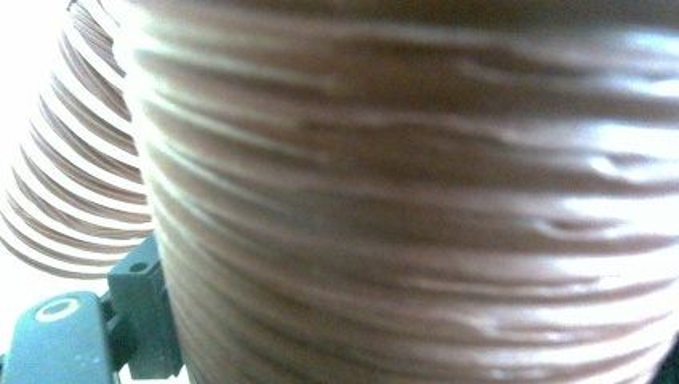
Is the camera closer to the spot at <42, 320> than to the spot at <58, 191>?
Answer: Yes
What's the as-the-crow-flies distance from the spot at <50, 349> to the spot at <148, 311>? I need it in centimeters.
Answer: 1.7
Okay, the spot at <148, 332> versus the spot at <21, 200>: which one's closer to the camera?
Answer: spot at <148, 332>
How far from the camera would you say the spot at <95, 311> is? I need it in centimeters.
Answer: 7.0
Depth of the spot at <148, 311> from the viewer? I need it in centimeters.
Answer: 7.4
